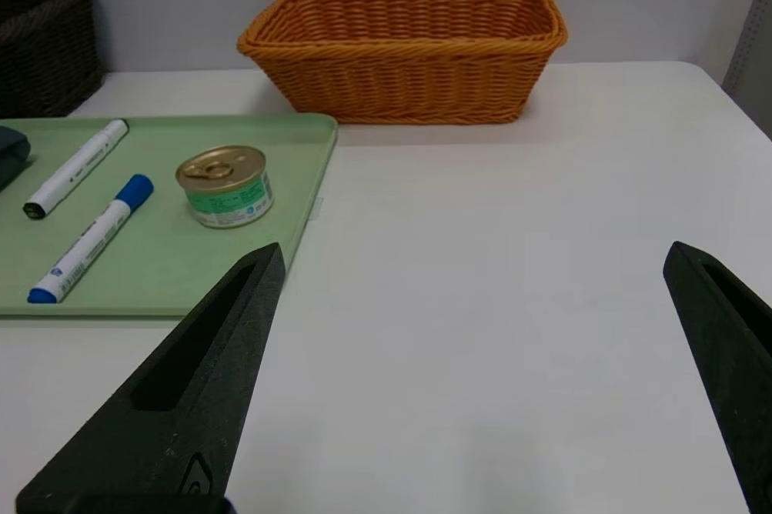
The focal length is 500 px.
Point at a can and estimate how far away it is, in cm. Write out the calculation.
Location: (225, 185)
Endpoints: (185, 195), (268, 179)
Size in the image = sqrt((268 - 185)^2 + (195 - 179)^2) = 85 px
True size: about 5.8 cm
Depth = focal length * true size / size in the image = 500 * 5.8 / 85 = 34.1 cm
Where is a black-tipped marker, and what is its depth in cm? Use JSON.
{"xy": [76, 166], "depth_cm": 42.8}
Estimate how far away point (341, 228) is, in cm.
37.5
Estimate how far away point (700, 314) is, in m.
0.10
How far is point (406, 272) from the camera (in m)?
0.34
